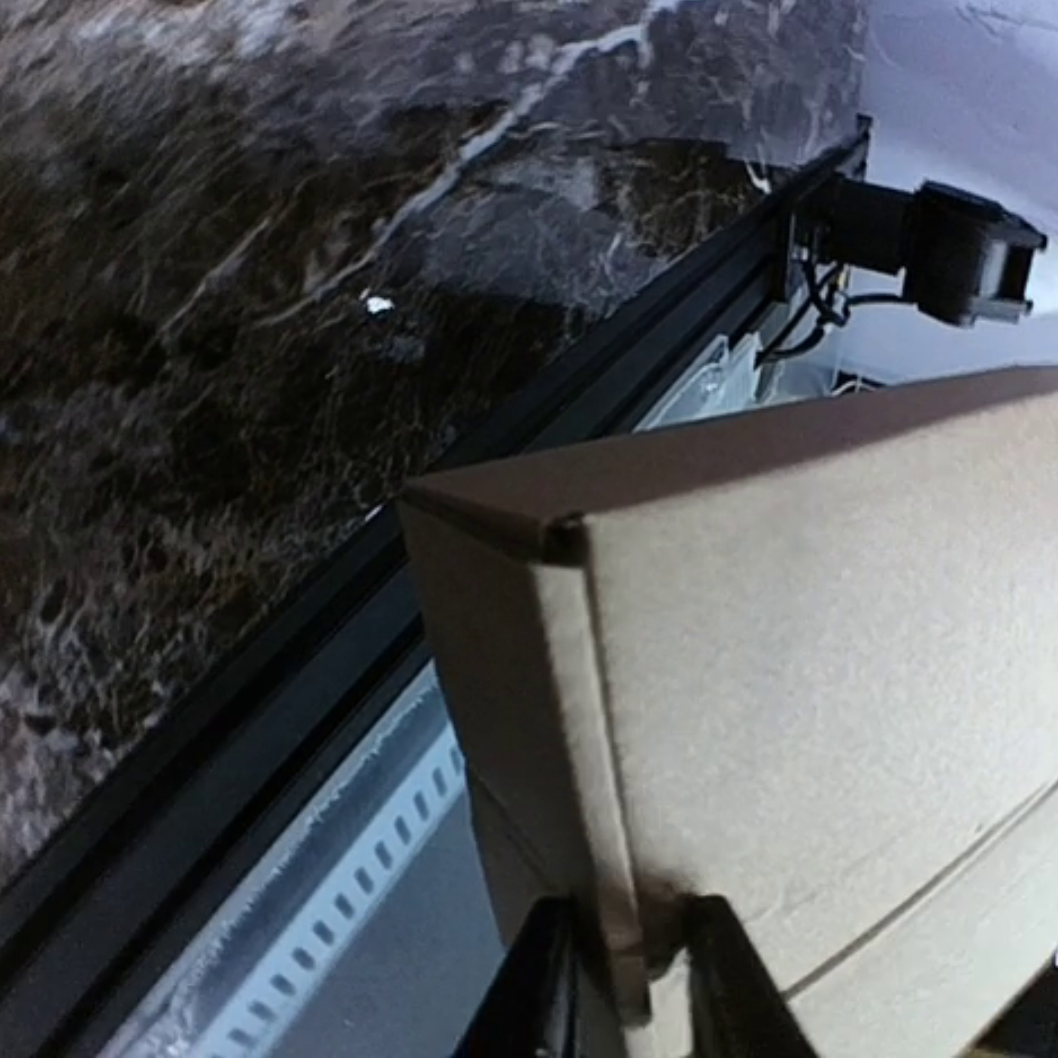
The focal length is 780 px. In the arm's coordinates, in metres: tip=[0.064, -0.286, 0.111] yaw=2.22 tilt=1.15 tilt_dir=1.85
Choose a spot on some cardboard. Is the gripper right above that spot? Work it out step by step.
Cardboard: pixel (806, 662)
Going straight down, the gripper lands at: (507, 869)
Gap right in the picture ≈ 0.033 m
Gap up in the picture ≈ 0.024 m
Picture right, in the arm's axes = (cos(yaw), sin(yaw)) = (cos(2.22), sin(2.22)) = (-0.605, 0.797)
Picture up, in the arm's axes = (-sin(yaw), cos(yaw)) = (-0.797, -0.605)
Move = gap right × picture right + gap up × picture up = 0.033 × (-0.605, 0.797) + 0.024 × (-0.797, -0.605) = (-0.039, 0.012) m
Goal = tip + move = (0.064, -0.286) + (-0.039, 0.012) = (0.025, -0.274) m
Length of the move = √((-0.039)² + 0.012²) = 0.041 m
Lined up (within 0.02 m)? 0.041 ≥ 0.02, so no
